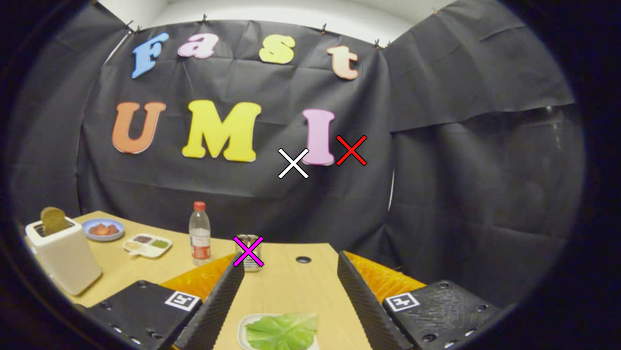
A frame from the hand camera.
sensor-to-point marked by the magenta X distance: 51.2 cm
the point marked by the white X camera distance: 91.4 cm
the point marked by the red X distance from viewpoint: 96.9 cm
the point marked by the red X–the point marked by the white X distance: 30.1 cm
